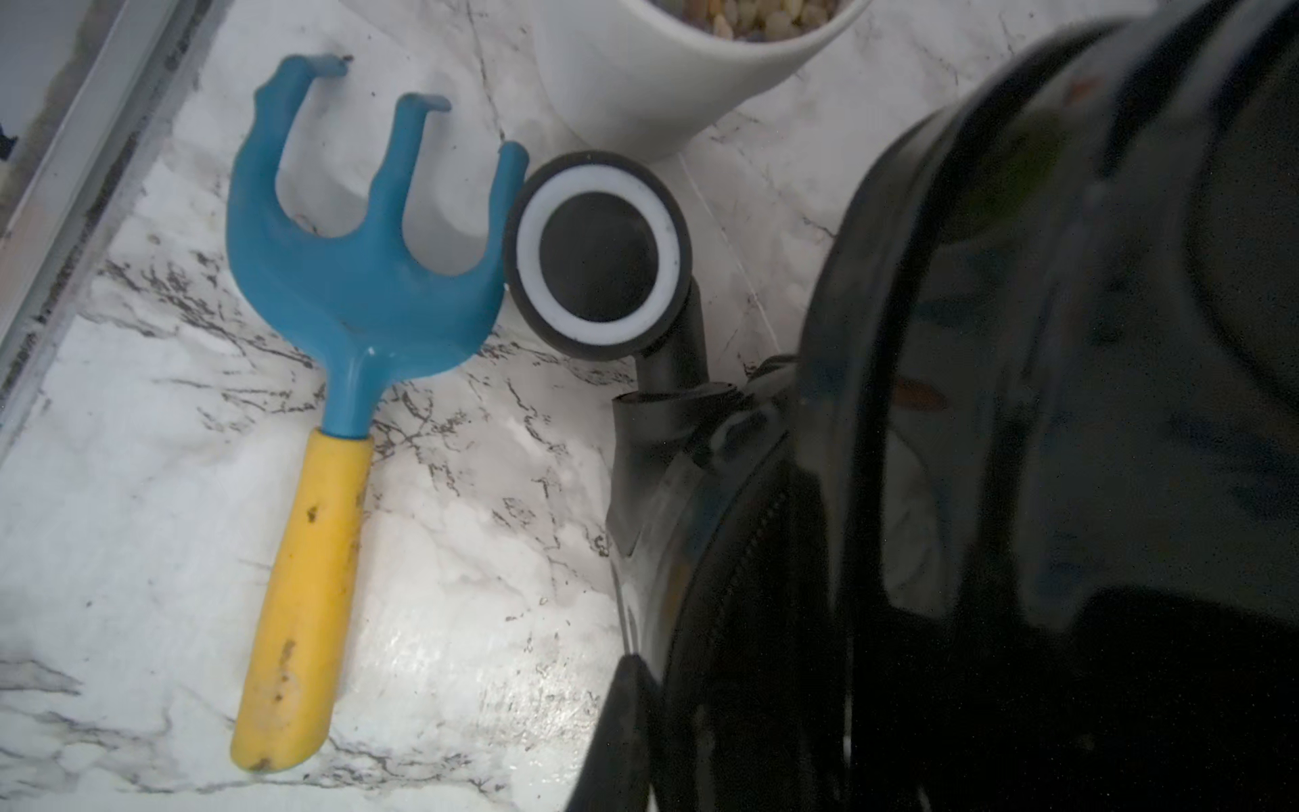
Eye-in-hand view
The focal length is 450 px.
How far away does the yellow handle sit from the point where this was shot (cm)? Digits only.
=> 13.9
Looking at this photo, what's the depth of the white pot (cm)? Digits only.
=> 10.4
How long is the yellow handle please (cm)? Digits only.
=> 9.8
